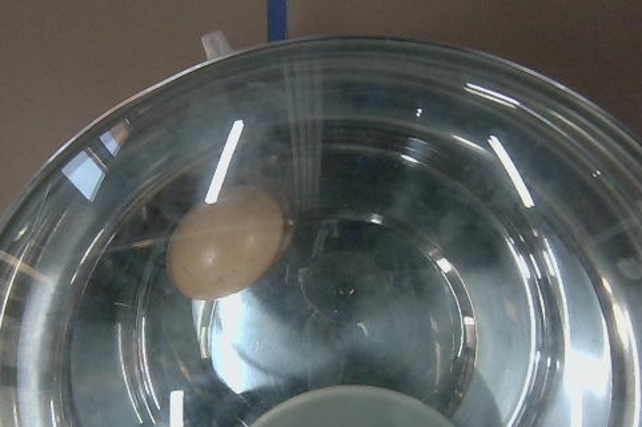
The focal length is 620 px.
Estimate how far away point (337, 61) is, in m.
0.189
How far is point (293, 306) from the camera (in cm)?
27.0
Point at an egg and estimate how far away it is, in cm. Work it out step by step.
Location: (225, 244)
Endpoints: (169, 273), (283, 214)
Size in pixels = √((283 - 169)² + (273 - 214)²) = 128 px
Actual size ≈ 5.0 cm
Depth = focal length · actual size / size in pixels = 620 · 5.0 / 128 = 24.2 cm
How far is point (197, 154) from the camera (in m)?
0.209
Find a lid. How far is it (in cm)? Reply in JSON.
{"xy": [414, 220], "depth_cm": 25.4}
